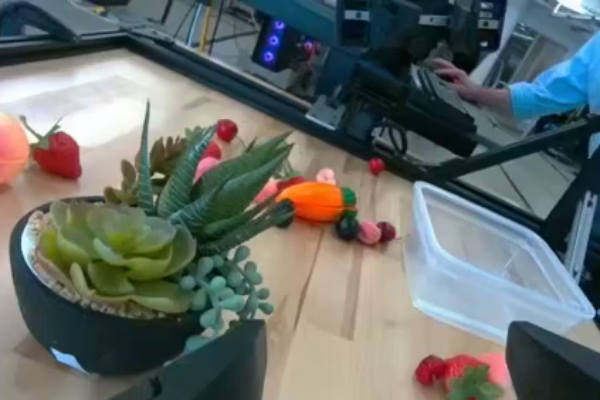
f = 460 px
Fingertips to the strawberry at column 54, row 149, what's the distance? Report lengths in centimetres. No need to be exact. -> Estimated at 33 centimetres.
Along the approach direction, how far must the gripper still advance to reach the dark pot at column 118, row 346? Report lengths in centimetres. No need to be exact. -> 7 centimetres.
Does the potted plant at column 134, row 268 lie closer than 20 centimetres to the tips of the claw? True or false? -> True
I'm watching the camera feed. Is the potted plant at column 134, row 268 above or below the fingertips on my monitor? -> The potted plant at column 134, row 268 appears above the fingertips in the picture.
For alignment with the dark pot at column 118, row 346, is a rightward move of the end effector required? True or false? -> False
